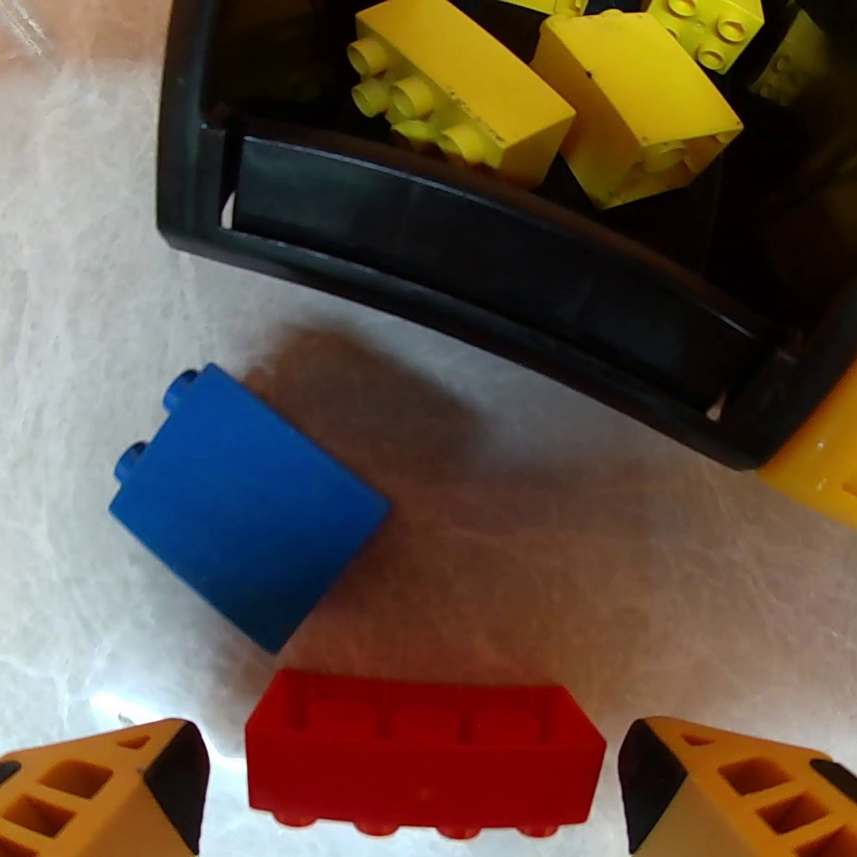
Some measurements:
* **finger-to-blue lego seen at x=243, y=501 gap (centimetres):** 5.0
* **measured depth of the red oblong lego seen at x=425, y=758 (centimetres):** 8.5
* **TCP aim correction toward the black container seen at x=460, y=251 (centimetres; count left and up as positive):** [-0.7, 7.6]
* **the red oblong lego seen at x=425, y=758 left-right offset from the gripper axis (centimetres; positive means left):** -0.2
